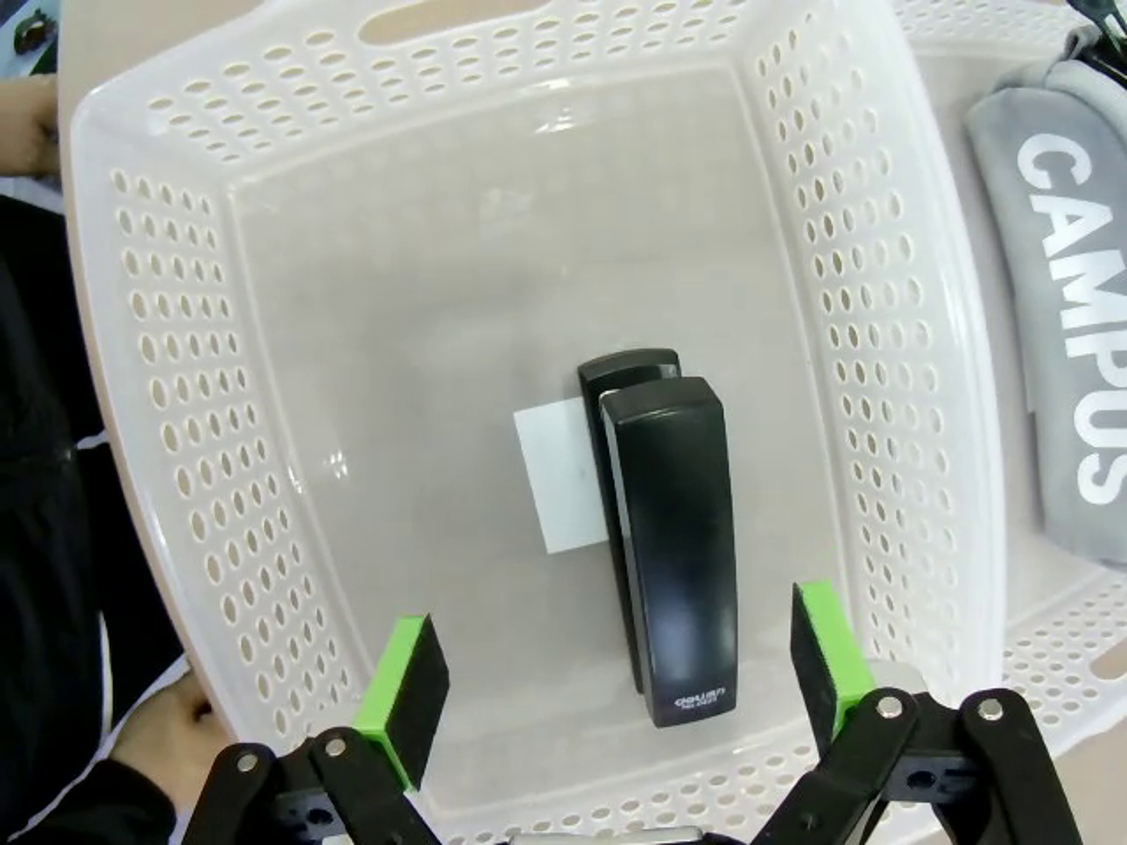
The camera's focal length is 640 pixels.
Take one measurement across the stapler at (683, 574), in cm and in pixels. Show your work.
Physical span ≈ 12.0 cm
Edges: (643, 350), (709, 716)
Span in pixels = √((709 − 643)² + (716 − 350)²) = 372 px
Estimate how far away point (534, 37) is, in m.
0.162
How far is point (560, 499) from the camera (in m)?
0.213
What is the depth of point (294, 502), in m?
0.198
